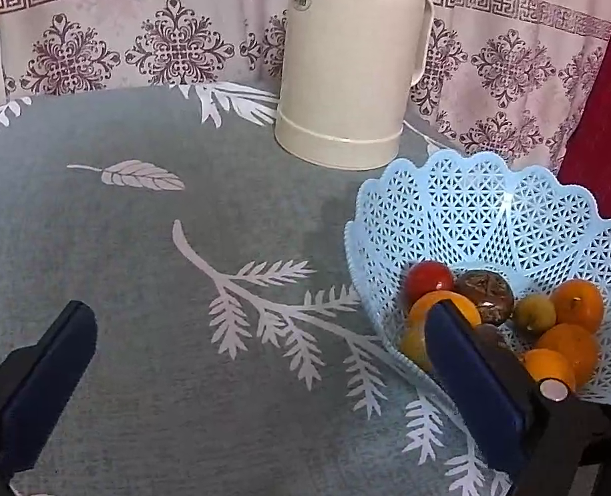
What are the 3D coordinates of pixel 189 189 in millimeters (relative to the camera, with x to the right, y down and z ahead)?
(-88, -43, 301)

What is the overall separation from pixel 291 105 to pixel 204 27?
0.223 meters

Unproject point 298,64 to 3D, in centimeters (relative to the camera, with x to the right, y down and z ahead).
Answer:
(-0.4, -15.7, 32.8)

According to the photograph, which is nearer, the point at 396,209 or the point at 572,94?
the point at 396,209

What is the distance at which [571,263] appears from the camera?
0.836 ft

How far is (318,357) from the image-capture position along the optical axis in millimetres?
206

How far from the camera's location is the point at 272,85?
1.600 ft

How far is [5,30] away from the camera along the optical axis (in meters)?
0.346

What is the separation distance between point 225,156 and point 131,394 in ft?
0.763

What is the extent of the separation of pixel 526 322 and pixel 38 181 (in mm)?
368

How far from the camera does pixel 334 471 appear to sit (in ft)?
0.524

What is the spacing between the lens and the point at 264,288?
0.238 metres

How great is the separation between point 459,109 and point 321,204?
1.804 ft

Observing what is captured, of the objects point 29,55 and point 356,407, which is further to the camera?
point 29,55

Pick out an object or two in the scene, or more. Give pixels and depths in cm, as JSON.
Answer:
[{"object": "cream thermos", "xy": [352, 34], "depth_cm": 29.5}, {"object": "red tomato", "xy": [429, 279], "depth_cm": 22.4}, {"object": "light blue lattice basket", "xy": [495, 207], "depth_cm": 28.2}]

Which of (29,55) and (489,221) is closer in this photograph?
(489,221)

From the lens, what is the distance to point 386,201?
25.2cm

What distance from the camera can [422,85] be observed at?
1.900ft
